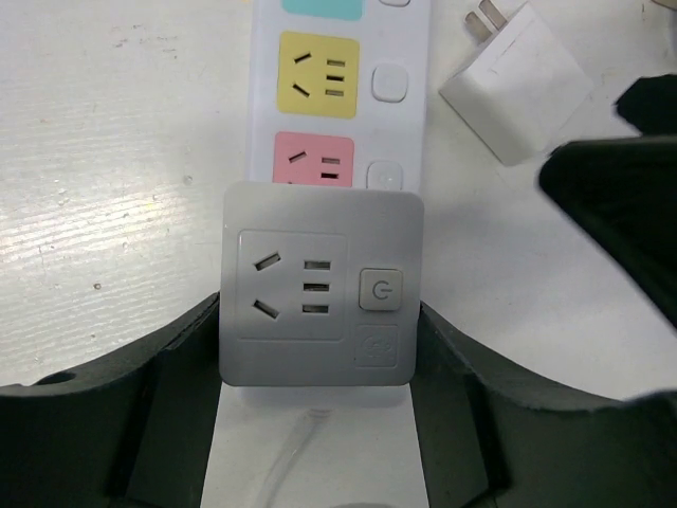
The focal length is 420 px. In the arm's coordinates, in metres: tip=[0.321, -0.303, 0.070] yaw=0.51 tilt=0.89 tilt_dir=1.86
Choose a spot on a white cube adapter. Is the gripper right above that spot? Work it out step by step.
White cube adapter: pixel (317, 286)
Where the gripper would land: (320, 305)
Error right in the picture ~ -0.007 m
Error up in the picture ~ 0.010 m
Picture right, in the arm's axes = (cos(yaw), sin(yaw)) = (cos(0.51), sin(0.51)) = (0.873, 0.488)
Picture up, in the arm's axes = (-sin(yaw), cos(yaw)) = (-0.488, 0.873)
Move = error right * picture right + error up * picture up = -0.007 * (0.873, 0.488) + 0.010 * (-0.488, 0.873) = (-0.011, 0.005) m
Target = tip + move = (0.321, -0.303) + (-0.011, 0.005) = (0.310, -0.298) m
Distance to move = sqrt((-0.011)**2 + 0.005**2) = 0.012 m
Lined up (within 0.02 m)? 0.012 < 0.02, so yes
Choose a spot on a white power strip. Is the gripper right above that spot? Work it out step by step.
White power strip: pixel (414, 138)
Where the gripper would land: (320, 305)
Error right in the picture ~ 0.049 m
Error up in the picture ~ 0.071 m
Picture right, in the arm's axes = (cos(yaw), sin(yaw)) = (cos(0.51), sin(0.51)) = (0.873, 0.488)
Picture up, in the arm's axes = (-sin(yaw), cos(yaw)) = (-0.488, 0.873)
Move = error right * picture right + error up * picture up = 0.049 * (0.873, 0.488) + 0.071 * (-0.488, 0.873) = (0.008, 0.086) m
Target = tip + move = (0.321, -0.303) + (0.008, 0.086) = (0.329, -0.217) m
Distance to move = sqrt(0.008**2 + 0.086**2) = 0.086 m
Lined up (within 0.02 m)? 0.086 >= 0.02, so no
